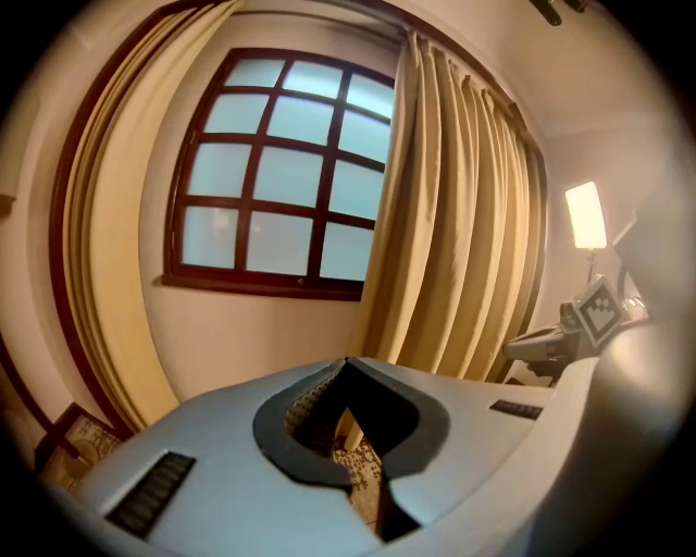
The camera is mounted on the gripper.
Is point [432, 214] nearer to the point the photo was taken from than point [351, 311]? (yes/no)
Yes

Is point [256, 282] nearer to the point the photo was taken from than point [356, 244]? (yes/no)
Yes

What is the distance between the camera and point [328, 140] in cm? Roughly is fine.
54

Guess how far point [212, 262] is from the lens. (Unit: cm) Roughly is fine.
51

